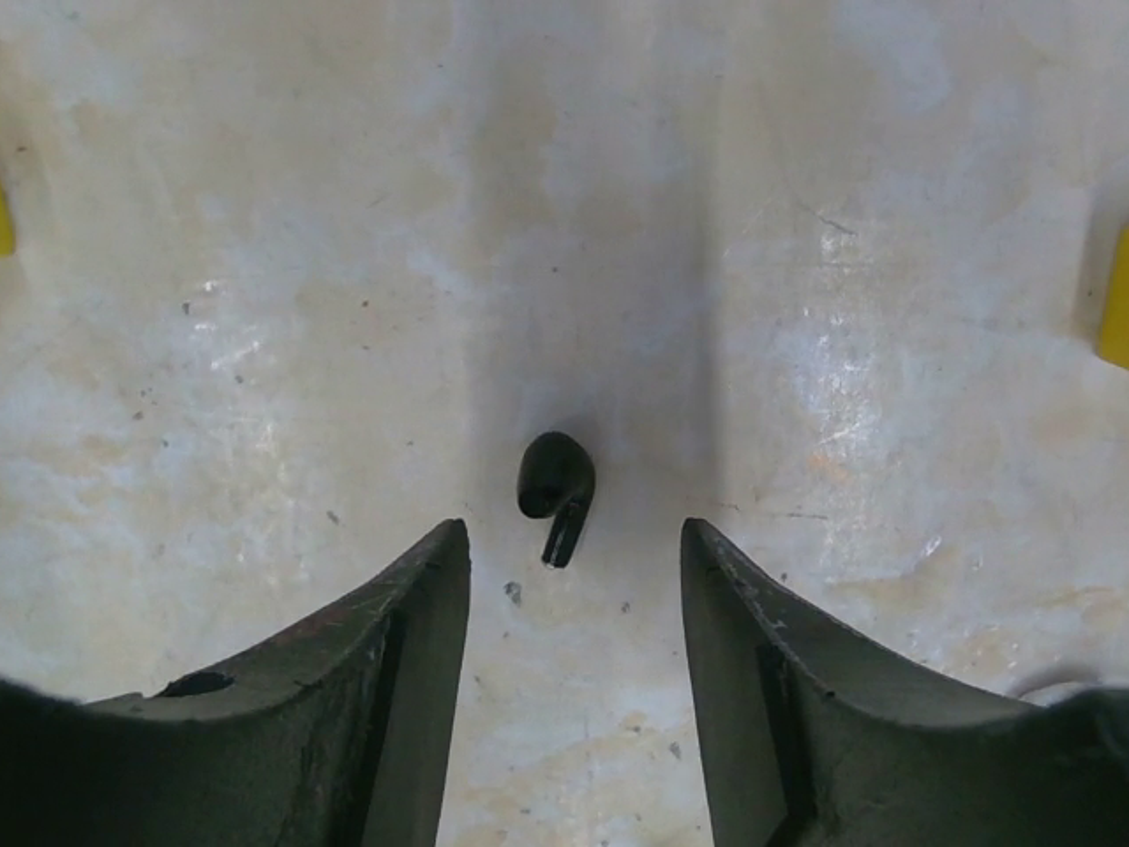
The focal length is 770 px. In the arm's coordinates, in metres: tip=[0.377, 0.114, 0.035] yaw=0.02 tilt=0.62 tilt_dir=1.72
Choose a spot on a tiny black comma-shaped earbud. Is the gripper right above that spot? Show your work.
Tiny black comma-shaped earbud: at (556, 484)
Spot straight below the gripper: (581, 508)
Offset right in the image ≈ -0.005 m
Offset up in the image ≈ 0.006 m
Image right, in the arm's axes = (cos(yaw), sin(yaw)) = (cos(0.02), sin(0.02)) = (1.000, 0.020)
Image up, in the arm's axes = (-sin(yaw), cos(yaw)) = (-0.020, 1.000)
Move = offset right * image right + offset up * image up = -0.005 * (1.000, 0.020) + 0.006 * (-0.020, 1.000) = (-0.005, 0.006) m
Goal = tip + move = (0.377, 0.114) + (-0.005, 0.006) = (0.372, 0.120) m
Length of the move = sqrt((-0.005)^2 + 0.006^2) = 0.008 m
Lined up (within 0.02 m)? 0.008 < 0.02, so yes
